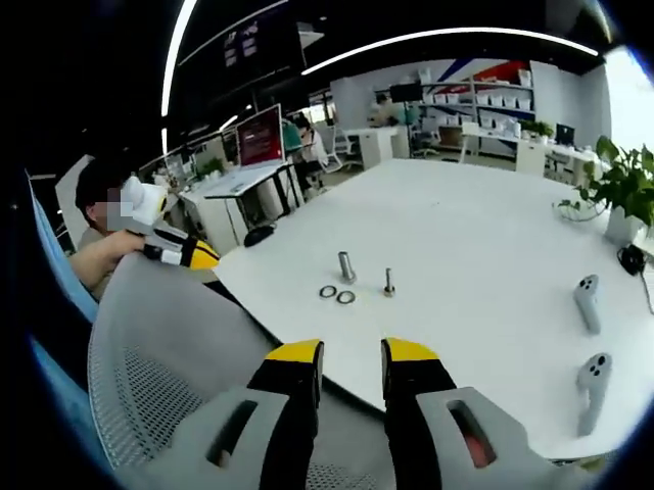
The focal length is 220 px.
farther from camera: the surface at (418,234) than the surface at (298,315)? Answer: yes
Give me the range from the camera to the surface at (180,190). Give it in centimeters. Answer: around 292.7 cm
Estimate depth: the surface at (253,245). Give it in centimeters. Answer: around 64.4 cm
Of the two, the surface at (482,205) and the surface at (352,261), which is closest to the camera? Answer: the surface at (352,261)
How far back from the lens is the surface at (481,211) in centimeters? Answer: around 55.3 cm
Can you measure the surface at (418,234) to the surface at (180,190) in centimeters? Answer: around 403.2 cm
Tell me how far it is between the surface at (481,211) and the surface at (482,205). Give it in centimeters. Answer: around 5.1 cm
